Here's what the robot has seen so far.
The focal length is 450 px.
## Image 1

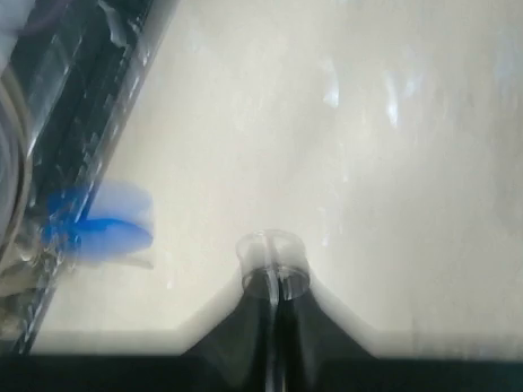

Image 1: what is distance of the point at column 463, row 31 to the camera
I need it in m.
approx. 0.487 m
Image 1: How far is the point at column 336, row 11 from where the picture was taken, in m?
approx. 0.460 m
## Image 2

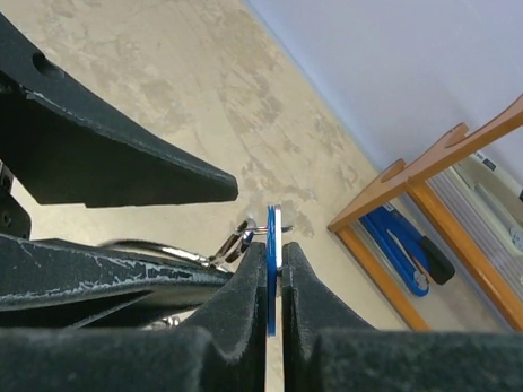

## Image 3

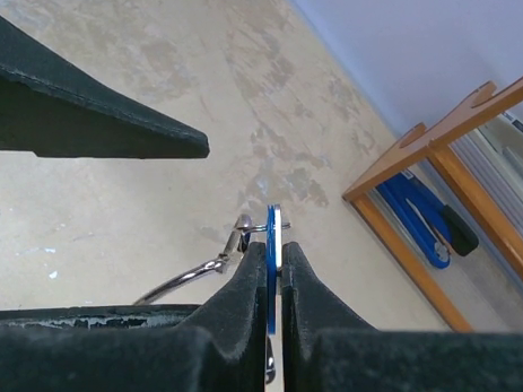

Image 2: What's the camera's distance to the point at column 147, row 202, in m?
approx. 0.173 m
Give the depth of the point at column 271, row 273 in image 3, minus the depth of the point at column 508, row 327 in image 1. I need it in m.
-0.411 m
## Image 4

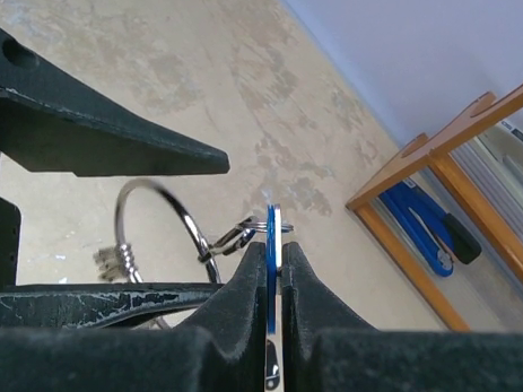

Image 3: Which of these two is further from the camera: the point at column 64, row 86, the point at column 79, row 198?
the point at column 79, row 198
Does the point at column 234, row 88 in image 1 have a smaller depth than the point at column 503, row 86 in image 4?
yep
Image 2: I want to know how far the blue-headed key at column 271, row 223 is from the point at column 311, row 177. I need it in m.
approx. 0.499 m
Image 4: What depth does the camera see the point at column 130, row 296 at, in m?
approx. 0.128 m
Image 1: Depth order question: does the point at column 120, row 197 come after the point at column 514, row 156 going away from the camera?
nope
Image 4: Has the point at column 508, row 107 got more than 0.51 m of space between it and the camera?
nope
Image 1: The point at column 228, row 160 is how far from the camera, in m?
approx. 0.450 m
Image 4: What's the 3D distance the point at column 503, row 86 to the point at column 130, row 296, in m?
approx. 0.572 m
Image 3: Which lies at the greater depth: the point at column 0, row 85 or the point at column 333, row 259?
the point at column 333, row 259
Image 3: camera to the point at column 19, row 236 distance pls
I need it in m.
approx. 0.385 m
